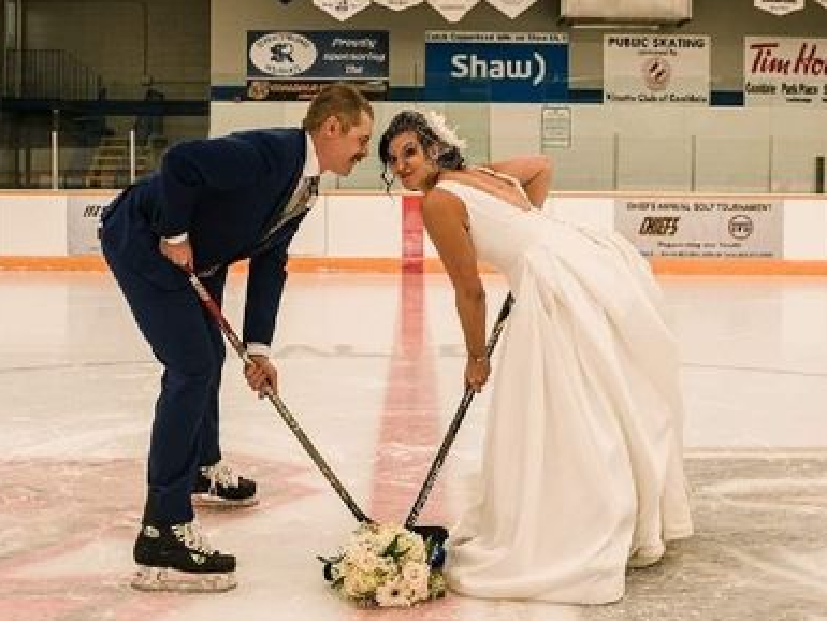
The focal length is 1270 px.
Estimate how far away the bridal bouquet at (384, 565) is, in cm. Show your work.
Edges: (322, 565), (444, 565)
Physical size ≈ 29.1 cm
Size in the image = 444 − 322 = 122 px
Depth = focal length × physical size / size in the image = 1270 × 29.1 / 122 = 302.9 cm
